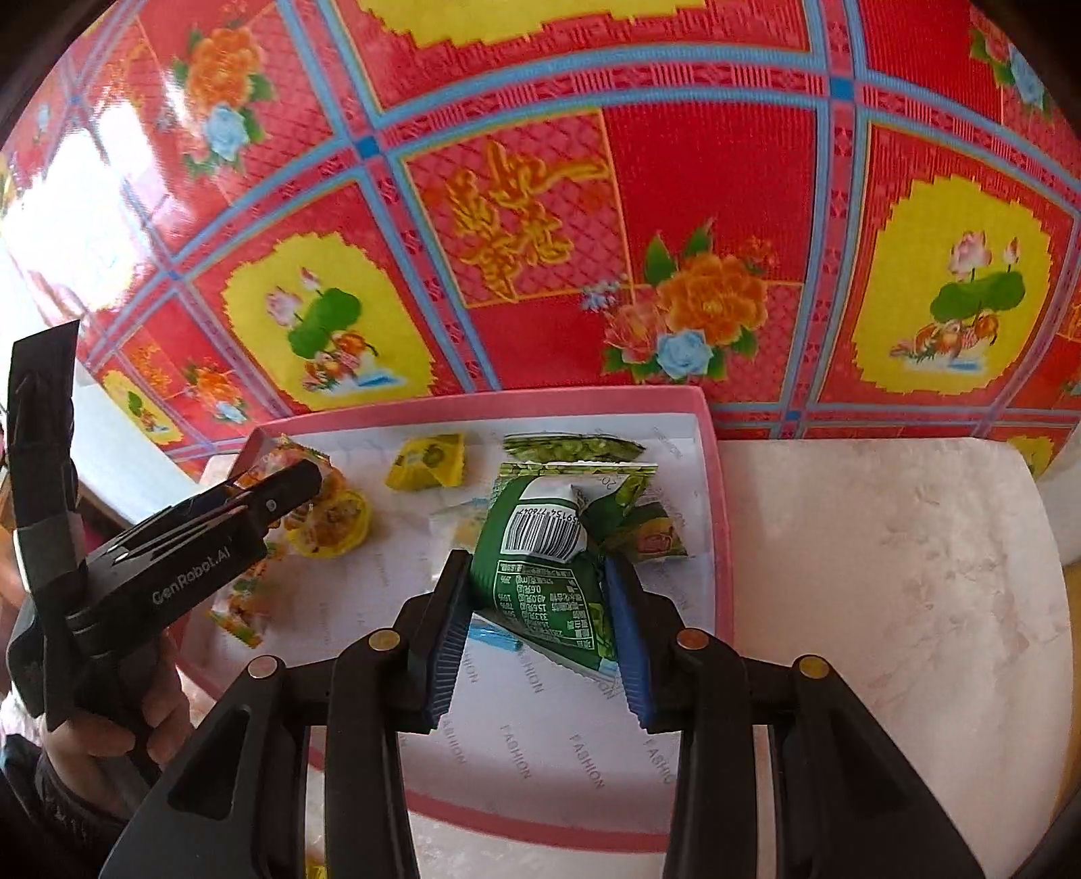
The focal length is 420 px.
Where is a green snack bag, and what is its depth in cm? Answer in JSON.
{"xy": [534, 562], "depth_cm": 10.2}
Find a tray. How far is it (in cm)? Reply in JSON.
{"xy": [538, 752], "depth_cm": 12.2}
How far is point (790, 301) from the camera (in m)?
0.125
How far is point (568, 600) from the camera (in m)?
0.098
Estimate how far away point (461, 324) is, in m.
0.163
